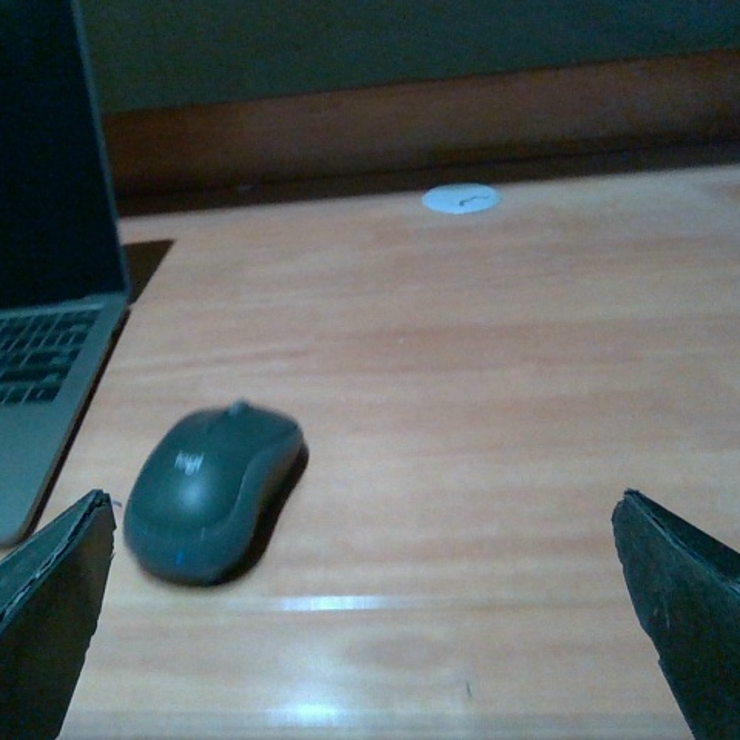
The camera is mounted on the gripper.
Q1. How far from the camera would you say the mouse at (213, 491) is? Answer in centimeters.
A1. About 23.3cm.

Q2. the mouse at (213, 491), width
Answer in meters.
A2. About 0.052m.

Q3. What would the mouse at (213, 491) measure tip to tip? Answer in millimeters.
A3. About 84mm.

